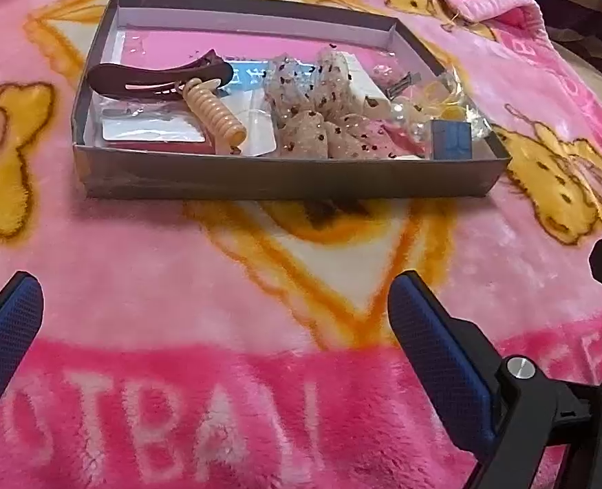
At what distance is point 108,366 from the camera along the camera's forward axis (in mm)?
171

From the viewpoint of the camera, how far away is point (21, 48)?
0.916ft

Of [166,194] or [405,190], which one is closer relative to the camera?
[166,194]

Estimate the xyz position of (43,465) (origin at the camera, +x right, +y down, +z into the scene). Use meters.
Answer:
(-0.101, 0.103, 0.141)

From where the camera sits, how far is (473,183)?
29.7 cm

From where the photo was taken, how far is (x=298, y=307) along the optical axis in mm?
223

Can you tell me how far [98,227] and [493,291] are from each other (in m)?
0.25

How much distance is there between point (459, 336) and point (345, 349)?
12.9cm

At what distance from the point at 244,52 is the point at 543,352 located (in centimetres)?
34.5

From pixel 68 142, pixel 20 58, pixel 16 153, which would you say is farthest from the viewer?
pixel 20 58

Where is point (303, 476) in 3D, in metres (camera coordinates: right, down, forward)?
(0.006, 0.106, 0.173)

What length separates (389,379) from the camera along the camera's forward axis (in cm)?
21.1

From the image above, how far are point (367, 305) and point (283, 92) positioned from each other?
14.8cm

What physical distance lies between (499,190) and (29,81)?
0.39 meters

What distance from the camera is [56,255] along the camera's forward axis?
19.4 cm

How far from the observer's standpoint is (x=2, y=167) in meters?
0.21

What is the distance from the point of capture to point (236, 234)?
0.24m

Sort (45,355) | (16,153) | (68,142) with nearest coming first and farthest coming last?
(45,355)
(16,153)
(68,142)

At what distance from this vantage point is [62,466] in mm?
143

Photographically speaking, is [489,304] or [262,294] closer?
[262,294]

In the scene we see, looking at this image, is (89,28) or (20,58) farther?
(89,28)

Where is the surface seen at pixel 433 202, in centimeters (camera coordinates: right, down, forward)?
(9.6, -2.7, 29.6)

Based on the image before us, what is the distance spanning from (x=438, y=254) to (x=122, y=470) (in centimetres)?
21.8
